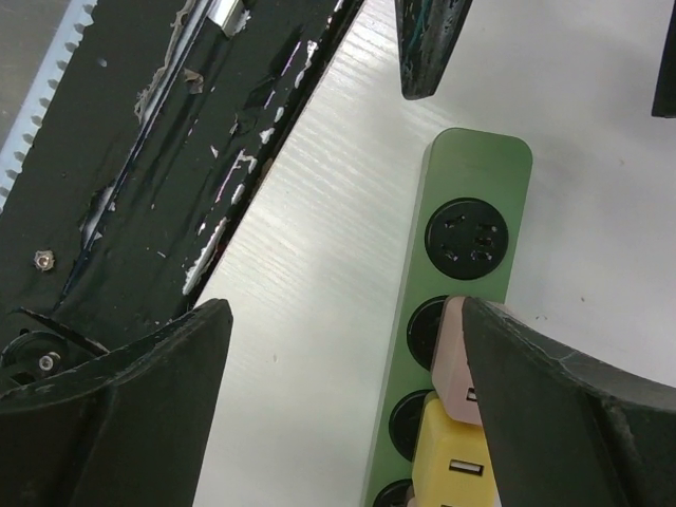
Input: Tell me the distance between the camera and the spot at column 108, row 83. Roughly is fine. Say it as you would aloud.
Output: Nine inches.
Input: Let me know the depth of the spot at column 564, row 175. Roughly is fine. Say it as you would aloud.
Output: Nine inches.
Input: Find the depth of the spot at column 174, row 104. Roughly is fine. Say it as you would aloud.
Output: Nine inches.
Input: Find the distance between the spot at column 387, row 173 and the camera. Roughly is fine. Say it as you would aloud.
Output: Nine inches.
